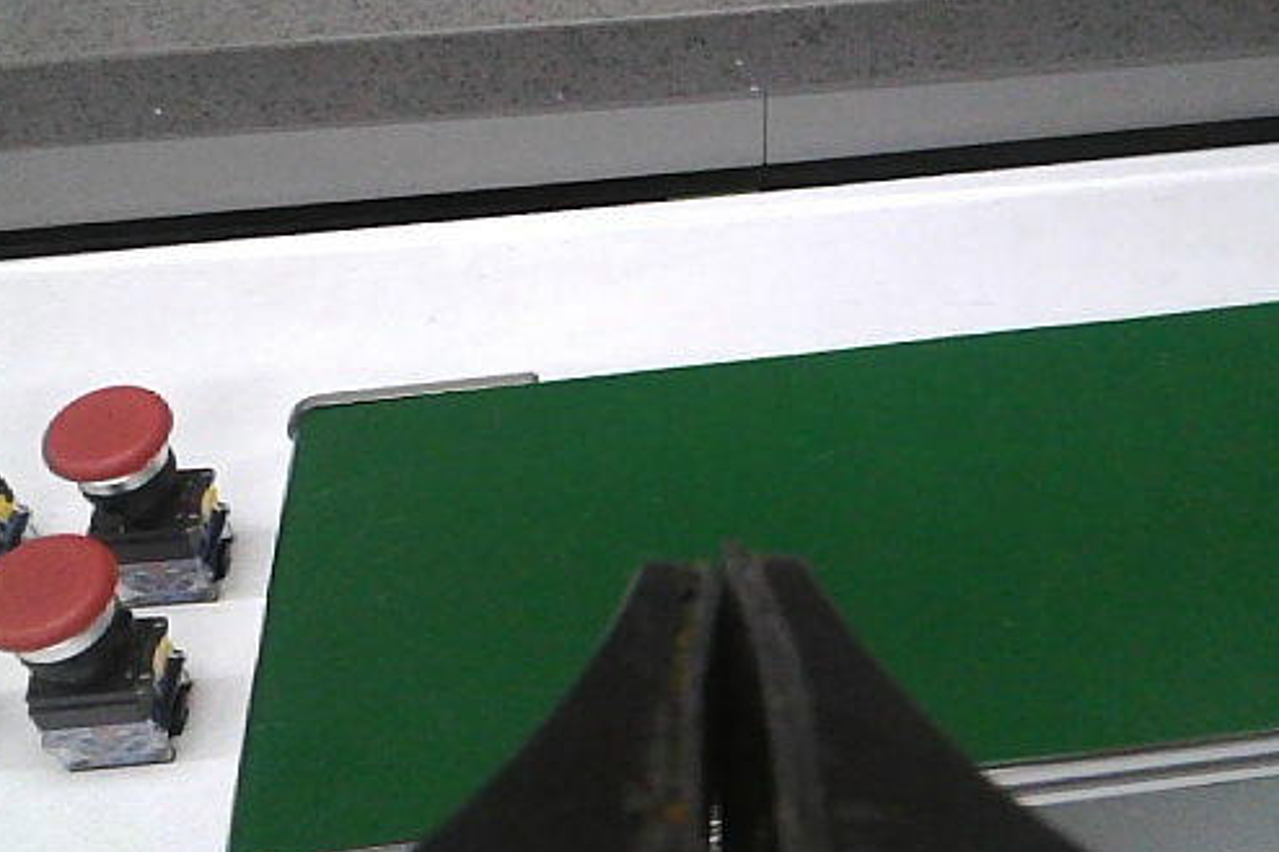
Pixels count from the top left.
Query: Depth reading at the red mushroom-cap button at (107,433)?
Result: about 39.3 cm
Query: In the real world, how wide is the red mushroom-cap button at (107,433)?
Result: about 3.7 cm
